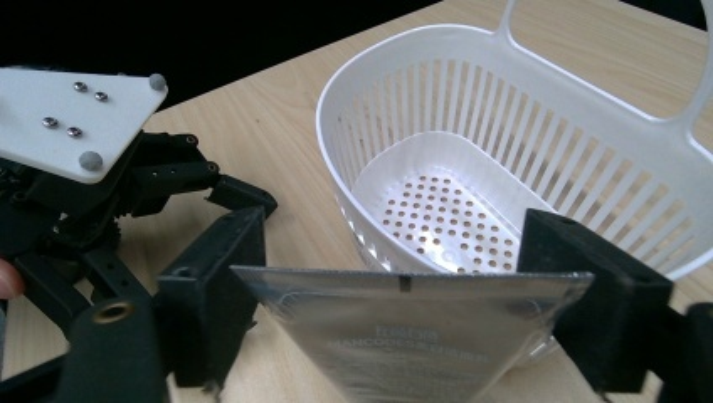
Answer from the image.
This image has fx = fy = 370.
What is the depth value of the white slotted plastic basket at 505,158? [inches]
approx. 8.6in
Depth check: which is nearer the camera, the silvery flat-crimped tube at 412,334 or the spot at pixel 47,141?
the silvery flat-crimped tube at 412,334
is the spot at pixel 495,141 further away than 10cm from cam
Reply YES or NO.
YES
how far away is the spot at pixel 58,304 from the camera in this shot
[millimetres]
approx. 145mm
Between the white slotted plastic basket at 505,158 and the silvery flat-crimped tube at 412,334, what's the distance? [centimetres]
approx. 18.2cm
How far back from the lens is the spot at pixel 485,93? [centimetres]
approx. 20.5cm
